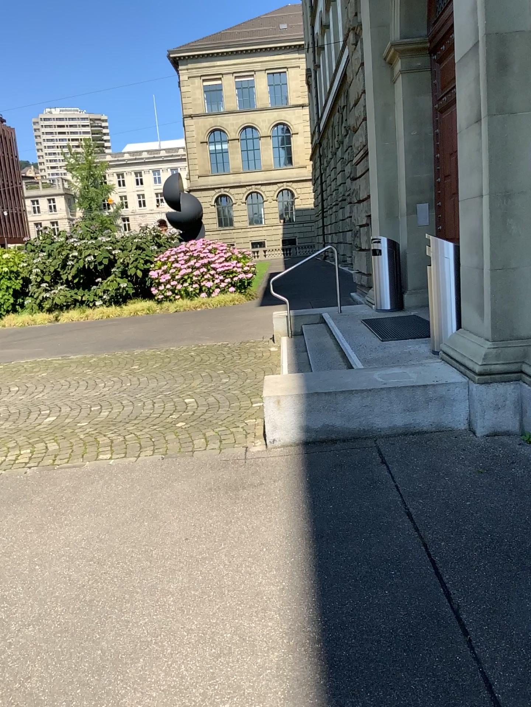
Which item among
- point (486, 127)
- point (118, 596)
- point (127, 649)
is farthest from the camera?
point (486, 127)

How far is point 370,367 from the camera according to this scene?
15.8 feet

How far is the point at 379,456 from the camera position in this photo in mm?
3980

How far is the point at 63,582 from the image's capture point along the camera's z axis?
2.85 meters

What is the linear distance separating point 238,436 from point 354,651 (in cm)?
279

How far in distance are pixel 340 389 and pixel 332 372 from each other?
293 mm

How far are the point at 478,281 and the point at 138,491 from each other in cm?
280

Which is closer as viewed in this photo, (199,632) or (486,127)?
(199,632)

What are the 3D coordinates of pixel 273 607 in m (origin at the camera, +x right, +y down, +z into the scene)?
(0.04, 1.12, 2.52)

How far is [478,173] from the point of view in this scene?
4195 mm

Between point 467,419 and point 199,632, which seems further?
point 467,419

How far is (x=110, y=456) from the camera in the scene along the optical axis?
188 inches

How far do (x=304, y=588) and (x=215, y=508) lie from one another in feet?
3.28

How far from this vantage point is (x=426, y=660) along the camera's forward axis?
212 centimetres

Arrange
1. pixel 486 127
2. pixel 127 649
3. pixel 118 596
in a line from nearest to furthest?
pixel 127 649 < pixel 118 596 < pixel 486 127

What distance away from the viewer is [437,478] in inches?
140

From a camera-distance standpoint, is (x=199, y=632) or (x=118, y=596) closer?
(x=199, y=632)

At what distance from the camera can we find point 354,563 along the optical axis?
277 cm

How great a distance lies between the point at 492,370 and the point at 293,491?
1679 mm

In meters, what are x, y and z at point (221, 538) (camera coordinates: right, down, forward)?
(-0.23, 1.03, 3.14)

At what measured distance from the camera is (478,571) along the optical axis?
2.60 m

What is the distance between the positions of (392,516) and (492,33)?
3.27 m

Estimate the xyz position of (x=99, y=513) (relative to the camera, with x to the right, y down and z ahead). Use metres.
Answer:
(-0.99, 1.01, 3.55)
